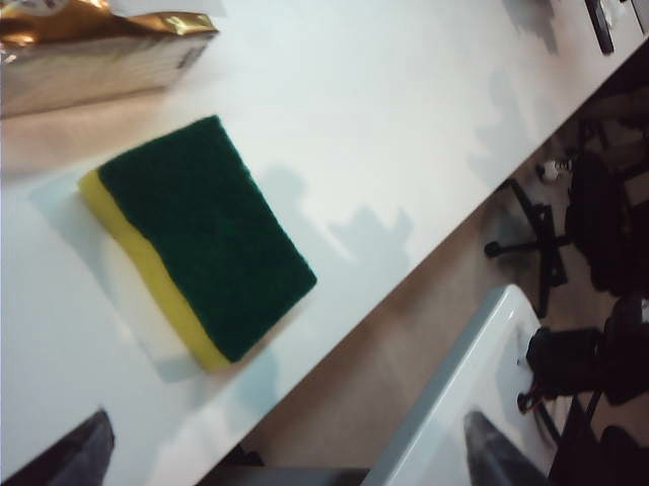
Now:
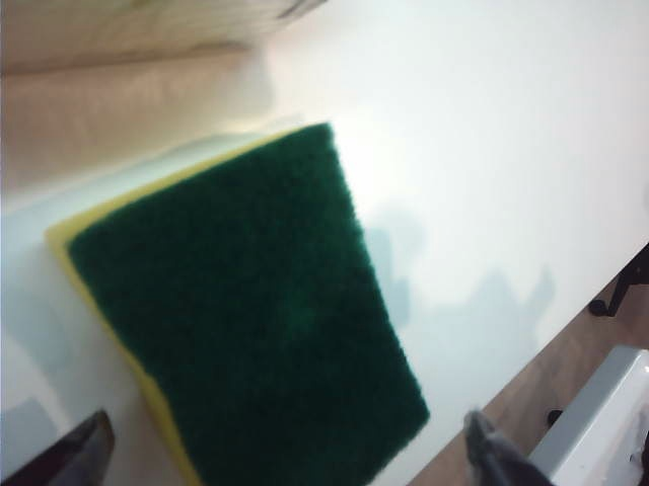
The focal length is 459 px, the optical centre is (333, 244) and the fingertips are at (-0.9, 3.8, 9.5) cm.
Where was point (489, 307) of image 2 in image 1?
[363, 232]
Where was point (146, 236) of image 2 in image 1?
[133, 167]
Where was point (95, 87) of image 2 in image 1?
[87, 115]
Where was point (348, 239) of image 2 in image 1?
[241, 176]
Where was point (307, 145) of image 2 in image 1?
[207, 126]
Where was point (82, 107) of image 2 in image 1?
[83, 126]
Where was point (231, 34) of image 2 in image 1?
[155, 79]
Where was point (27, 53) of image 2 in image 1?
[59, 94]
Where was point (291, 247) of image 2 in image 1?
[209, 179]
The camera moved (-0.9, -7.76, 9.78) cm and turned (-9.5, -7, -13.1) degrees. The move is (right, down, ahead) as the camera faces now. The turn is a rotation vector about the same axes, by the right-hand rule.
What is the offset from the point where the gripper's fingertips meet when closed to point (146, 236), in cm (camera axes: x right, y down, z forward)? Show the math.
Match in image 1: (133, 167)
Lens distortion: small
Without the rotation = (133, 167) rotated by (9.5, 7, 13.1) degrees = (219, 53)
Parallax in y = 53 - 236 = -183 px
Pixels from centre = 53 - 244 = -191 px
Depth = (focal length * move down - pixels from centre * move ahead) / parallax = (459 * (-7.76) - (-191) * 9.78) / (-183) = (-3561.84 - (-1867.98)) / (-183) = -1693.86 / (-183) = 9.3 cm
Right of the camera = (x - centre x) * depth / focal length = (146 - 333) * 9.3 / 459 = -3.8 cm
Down from the camera = (y - centre y) * depth / focal length = (236 - 244) * 9.3 / 459 = -0.2 cm
Offset = (right, down, depth) - fingertips = (-3.8, -0.2, 9.3) - (-0.9, 3.8, 9.5) = (-2.9, -4.0, -0.2) cm
Would closing now pinch that exact spot? no
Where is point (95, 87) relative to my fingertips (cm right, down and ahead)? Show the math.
Match in image 1: (87, 115)
Lens distortion: small
Without the rotation = (87, 115) rotated by (9.5, 7, 13.1) degrees = (184, -10)
Parallax in y = -10 - 87 = -97 px
Pixels from centre = -10 - 244 = -254 px
Depth = (focal length * move down - pixels from centre * move ahead) / parallax = (459 * (-7.76) - (-254) * 9.78) / (-97) = (-3561.84 - (-2484.12)) / (-97) = -1077.72 / (-97) = 11.1 cm
Right of the camera = (x - centre x) * depth / focal length = (95 - 333) * 11.1 / 459 = -5.8 cm
Down from the camera = (y - centre y) * depth / focal length = (87 - 244) * 11.1 / 459 = -3.8 cm
Offset = (right, down, depth) - fingertips = (-5.8, -3.8, 11.1) - (-0.9, 3.8, 9.5) = (-4.9, -7.6, 1.6) cm
Would closing now pinch that exact spot? no
